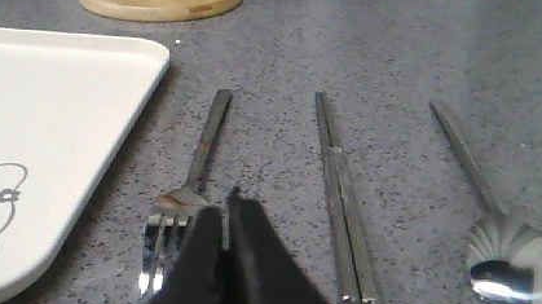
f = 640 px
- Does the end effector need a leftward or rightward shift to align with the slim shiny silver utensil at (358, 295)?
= right
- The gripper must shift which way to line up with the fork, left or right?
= left
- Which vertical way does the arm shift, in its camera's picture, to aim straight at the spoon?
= down
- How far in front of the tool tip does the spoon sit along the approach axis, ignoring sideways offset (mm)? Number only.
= 100
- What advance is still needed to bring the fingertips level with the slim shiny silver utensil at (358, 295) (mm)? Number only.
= 94
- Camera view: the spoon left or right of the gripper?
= right
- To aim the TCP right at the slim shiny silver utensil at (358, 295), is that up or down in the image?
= down
